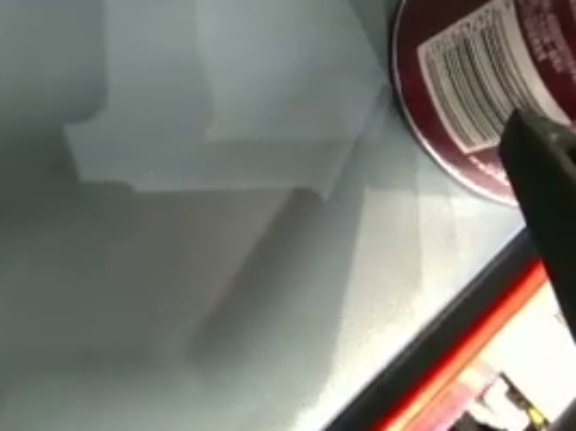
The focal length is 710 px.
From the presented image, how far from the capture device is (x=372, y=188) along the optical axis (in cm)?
16.7

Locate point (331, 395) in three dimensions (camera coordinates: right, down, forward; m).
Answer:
(0.009, 0.039, 0.160)

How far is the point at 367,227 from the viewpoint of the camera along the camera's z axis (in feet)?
0.544

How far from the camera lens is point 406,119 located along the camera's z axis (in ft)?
0.559

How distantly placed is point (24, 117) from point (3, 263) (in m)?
0.032

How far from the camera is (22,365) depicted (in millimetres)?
142

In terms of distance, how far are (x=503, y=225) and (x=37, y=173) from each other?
108 mm

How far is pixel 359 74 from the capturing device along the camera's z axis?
16.9 centimetres

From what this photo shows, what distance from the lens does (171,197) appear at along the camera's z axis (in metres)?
0.154

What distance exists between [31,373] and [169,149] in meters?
0.056

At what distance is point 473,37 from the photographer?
144 mm

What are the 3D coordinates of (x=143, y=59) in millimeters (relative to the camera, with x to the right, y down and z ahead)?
(-33, -35, 156)

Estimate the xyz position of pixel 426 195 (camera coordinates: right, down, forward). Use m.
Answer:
(0.031, -0.005, 0.170)

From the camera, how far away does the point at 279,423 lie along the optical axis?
0.156 metres

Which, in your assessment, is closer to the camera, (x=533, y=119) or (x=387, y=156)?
(x=533, y=119)

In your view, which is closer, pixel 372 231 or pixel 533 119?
pixel 533 119

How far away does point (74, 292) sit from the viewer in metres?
0.147

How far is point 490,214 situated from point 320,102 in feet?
0.157

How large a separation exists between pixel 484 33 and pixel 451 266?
0.180ft
